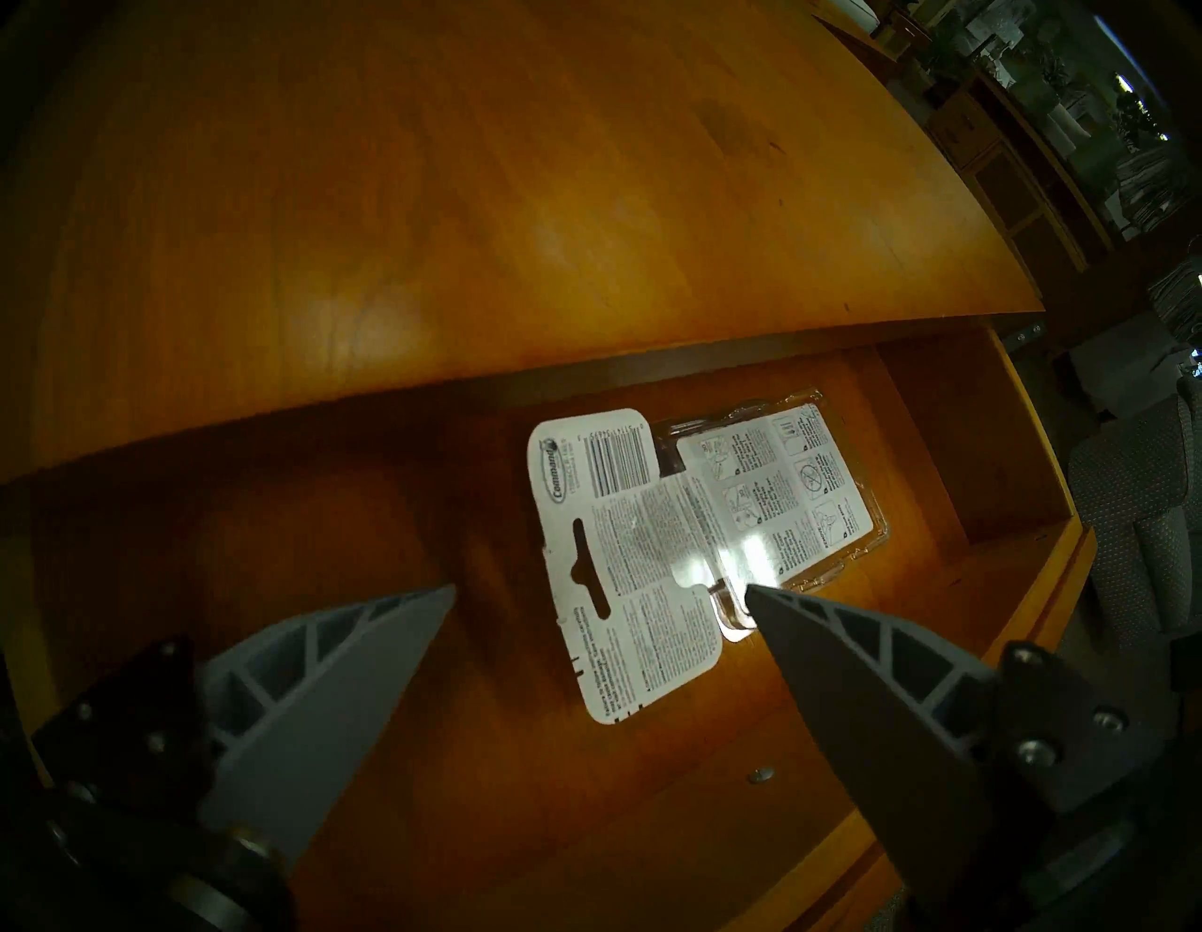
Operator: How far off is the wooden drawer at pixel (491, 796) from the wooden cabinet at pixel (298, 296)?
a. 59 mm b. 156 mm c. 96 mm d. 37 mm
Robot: b
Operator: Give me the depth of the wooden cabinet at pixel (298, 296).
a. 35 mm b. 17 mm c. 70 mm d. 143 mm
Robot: c
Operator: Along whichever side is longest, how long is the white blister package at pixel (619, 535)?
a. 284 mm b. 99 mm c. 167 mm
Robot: b
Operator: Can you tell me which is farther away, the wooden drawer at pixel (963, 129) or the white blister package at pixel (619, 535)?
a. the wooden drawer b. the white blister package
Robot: a
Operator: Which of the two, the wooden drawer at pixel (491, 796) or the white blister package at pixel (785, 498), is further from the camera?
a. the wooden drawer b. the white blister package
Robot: b
